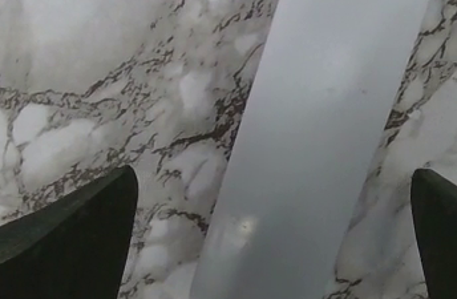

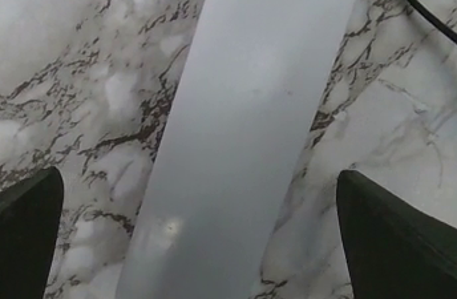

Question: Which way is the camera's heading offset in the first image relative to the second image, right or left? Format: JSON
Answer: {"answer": "left"}

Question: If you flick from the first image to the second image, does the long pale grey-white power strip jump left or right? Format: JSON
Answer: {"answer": "left"}

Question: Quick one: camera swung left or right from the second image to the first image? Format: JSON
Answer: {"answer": "left"}

